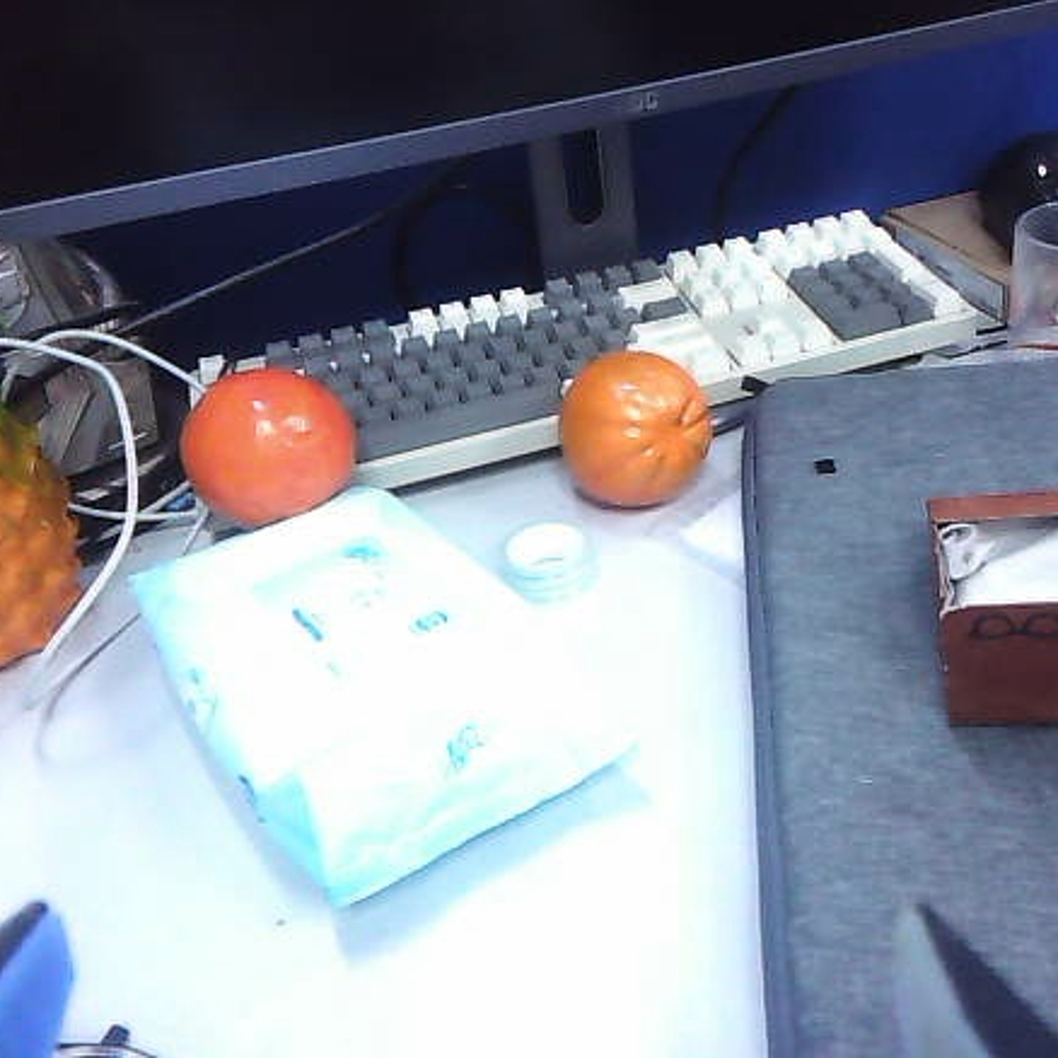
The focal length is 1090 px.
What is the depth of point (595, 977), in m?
0.336
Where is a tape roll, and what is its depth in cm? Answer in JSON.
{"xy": [549, 559], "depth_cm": 49.8}
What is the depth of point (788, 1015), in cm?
29.6
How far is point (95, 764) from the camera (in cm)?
44.2
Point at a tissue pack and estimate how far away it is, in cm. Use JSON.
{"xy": [385, 682], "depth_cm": 39.6}
